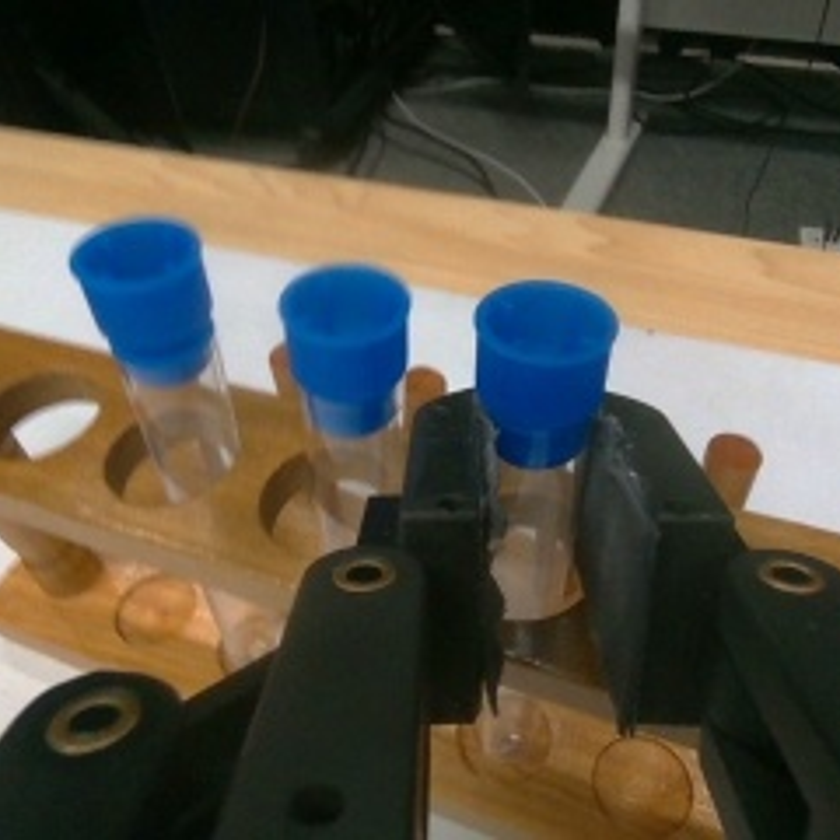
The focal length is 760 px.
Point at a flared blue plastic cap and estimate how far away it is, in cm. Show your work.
Position in the image: (134, 260)
Endpoints: (127, 223), (167, 382)
Size in pixels = √((167 − 127)² + (382 − 223)²) = 164 px
Actual size ≈ 2.2 cm
Depth = focal length × actual size ÷ size in pixels = 760 × 2.2 ÷ 164 = 10.2 cm
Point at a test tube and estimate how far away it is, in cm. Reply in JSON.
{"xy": [544, 323], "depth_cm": 7.8}
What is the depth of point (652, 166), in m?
1.561
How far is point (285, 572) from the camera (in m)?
0.110
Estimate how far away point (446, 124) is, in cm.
174.4
